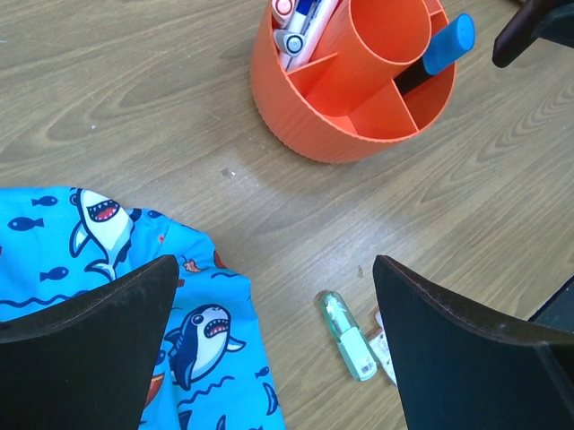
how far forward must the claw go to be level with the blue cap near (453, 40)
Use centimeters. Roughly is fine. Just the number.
15
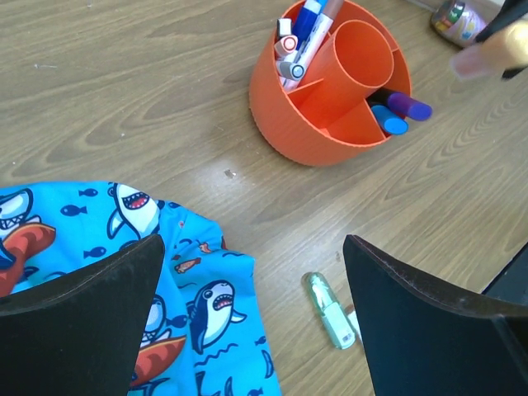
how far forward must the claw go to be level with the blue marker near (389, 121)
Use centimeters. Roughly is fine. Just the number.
16
